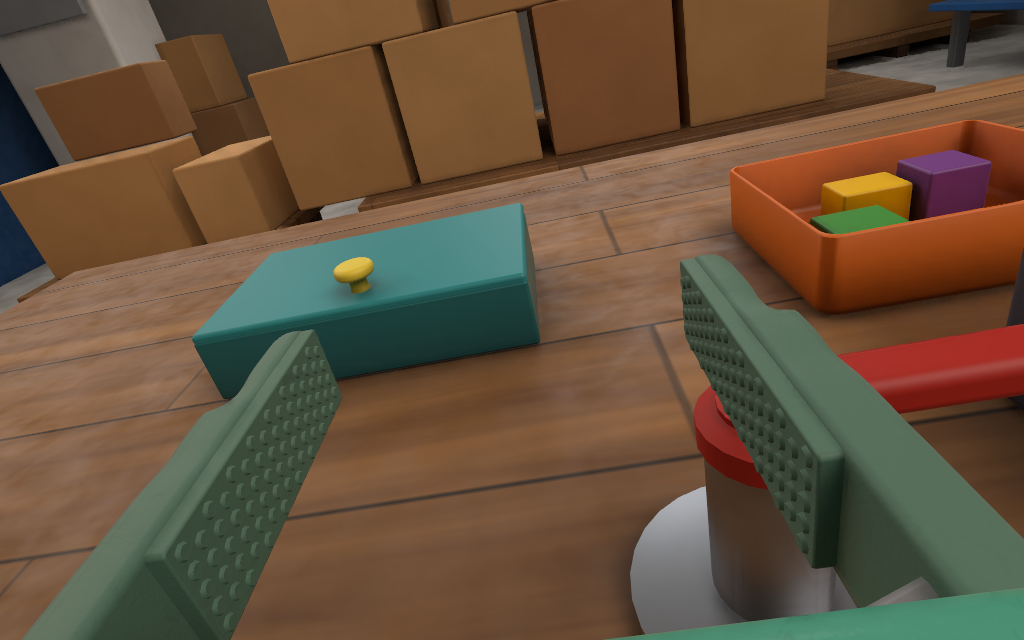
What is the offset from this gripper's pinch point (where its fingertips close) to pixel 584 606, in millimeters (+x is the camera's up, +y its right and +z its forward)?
(-98, 28, 53)

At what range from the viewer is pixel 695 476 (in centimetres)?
24.0

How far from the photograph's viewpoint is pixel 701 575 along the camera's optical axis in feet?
0.620

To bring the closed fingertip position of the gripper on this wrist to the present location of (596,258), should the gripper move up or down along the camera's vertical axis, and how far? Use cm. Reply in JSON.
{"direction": "up", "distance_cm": 5.3}

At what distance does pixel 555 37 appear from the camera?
2.759 meters

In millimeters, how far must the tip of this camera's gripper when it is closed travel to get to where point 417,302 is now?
212

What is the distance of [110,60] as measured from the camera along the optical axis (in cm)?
454.1

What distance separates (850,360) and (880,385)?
0.011 m

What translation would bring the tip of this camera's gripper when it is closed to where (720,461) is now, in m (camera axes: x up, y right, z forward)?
(-0.034, 0.057, 0.001)

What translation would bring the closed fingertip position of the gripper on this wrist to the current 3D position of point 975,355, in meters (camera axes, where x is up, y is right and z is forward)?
(-0.006, 0.117, -0.006)

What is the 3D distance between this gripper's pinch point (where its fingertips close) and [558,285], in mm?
292

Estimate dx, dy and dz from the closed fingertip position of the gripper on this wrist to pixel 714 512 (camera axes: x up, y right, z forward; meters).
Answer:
(-0.053, 0.062, 0.018)

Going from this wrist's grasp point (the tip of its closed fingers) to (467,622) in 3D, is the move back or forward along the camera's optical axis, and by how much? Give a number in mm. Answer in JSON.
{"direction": "forward", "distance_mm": 57}

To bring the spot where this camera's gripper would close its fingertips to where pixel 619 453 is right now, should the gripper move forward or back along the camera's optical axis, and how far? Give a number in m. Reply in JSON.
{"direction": "forward", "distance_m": 0.115}

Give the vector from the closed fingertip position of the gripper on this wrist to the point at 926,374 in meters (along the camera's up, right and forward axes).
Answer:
(-0.011, 0.104, -0.008)

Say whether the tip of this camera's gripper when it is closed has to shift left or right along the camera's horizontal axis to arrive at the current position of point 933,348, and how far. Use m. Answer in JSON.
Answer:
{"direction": "right", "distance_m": 0.111}

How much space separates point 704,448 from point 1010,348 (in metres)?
0.077

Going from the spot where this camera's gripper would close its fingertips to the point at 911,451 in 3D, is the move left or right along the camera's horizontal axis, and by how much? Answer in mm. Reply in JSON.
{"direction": "right", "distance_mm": 52}

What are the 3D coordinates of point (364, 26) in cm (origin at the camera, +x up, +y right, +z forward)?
(142.5, -71.6, 275.2)
